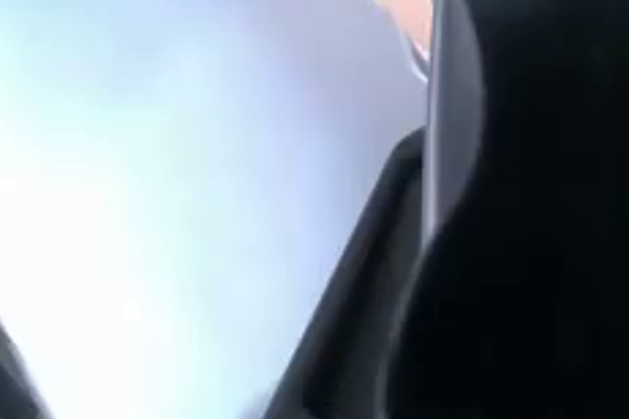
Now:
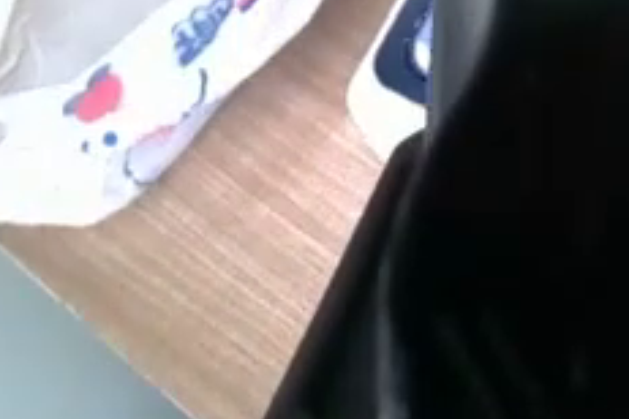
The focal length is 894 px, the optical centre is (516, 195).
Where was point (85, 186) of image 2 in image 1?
out of view
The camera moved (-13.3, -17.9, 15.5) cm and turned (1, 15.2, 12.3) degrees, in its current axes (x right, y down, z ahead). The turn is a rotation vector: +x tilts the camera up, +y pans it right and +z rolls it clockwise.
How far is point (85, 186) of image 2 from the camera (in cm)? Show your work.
Match in image 1: out of view, so can't triangulate
Depth by eye: about 37.4 cm
